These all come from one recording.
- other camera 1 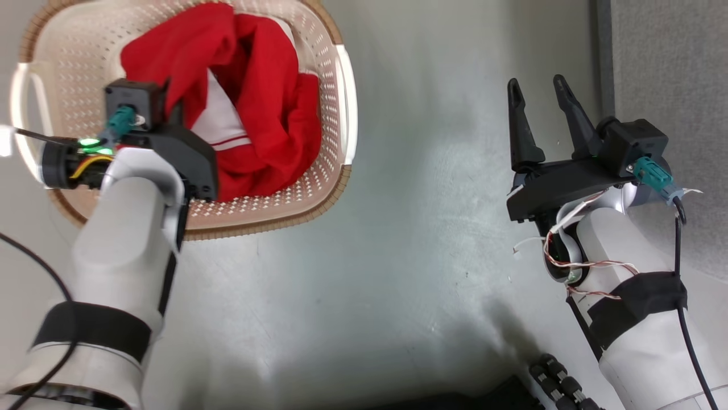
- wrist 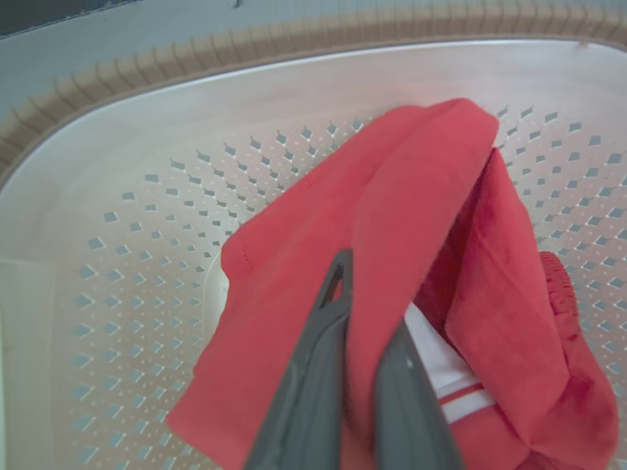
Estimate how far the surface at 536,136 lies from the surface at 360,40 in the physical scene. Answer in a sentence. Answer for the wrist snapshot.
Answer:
From the surface at 360,40 to the surface at 536,136 it is 115mm.
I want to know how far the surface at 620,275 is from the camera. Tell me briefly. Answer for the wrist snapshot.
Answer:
The surface at 620,275 sits 154mm from the camera.
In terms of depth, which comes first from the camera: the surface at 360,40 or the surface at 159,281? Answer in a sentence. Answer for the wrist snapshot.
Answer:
For the surface at 360,40 versus the surface at 159,281, closer to the camera is the surface at 360,40.
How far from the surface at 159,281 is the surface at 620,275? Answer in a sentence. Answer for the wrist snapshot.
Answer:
Measured point to point, the surface at 620,275 and the surface at 159,281 are 274mm apart.
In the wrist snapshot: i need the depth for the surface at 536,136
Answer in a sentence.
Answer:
The distance between the camera and the surface at 536,136 comes out to 167mm.
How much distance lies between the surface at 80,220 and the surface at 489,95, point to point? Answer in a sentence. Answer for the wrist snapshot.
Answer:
The distance of the surface at 80,220 from the surface at 489,95 is about 211mm.
